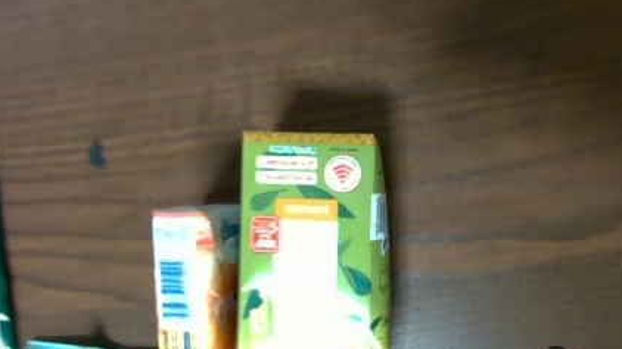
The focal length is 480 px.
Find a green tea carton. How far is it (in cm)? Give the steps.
Pixel: (316, 234)
Endpoints: (241, 287), (388, 292)
Apparent size = √((388 − 241)² + (292 − 287)²) = 147 px
Actual size ≈ 6.2 cm
Depth = focal length × actual size / apparent size = 480 × 6.2 / 147 = 20.2 cm
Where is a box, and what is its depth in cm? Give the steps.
Pixel: (193, 230)
Endpoints: (156, 293), (236, 295)
Apparent size = √((236 − 156)² + (295 − 293)²) = 80 px
Actual size ≈ 3.2 cm
Depth = focal length × actual size / apparent size = 480 × 3.2 / 80 = 19.2 cm
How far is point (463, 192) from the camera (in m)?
0.22
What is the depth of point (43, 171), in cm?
25.5
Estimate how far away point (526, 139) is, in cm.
21.8
